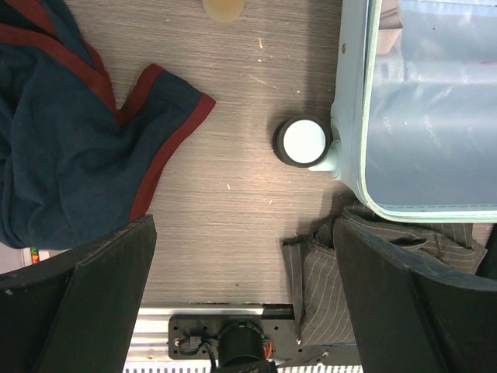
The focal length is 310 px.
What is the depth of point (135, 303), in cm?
12.3
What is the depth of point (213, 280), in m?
0.409
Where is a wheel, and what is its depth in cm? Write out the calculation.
Pixel: (303, 139)
Endpoints: (274, 136), (329, 147)
Span in pixels = √((329 - 274)² + (147 - 136)²) = 56 px
Physical span ≈ 5.9 cm
Distance = focal length × physical span / span in pixels = 310 × 5.9 / 56 = 32.7 cm
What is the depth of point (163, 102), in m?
0.319
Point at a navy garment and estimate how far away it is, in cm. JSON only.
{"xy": [83, 161], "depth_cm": 29.4}
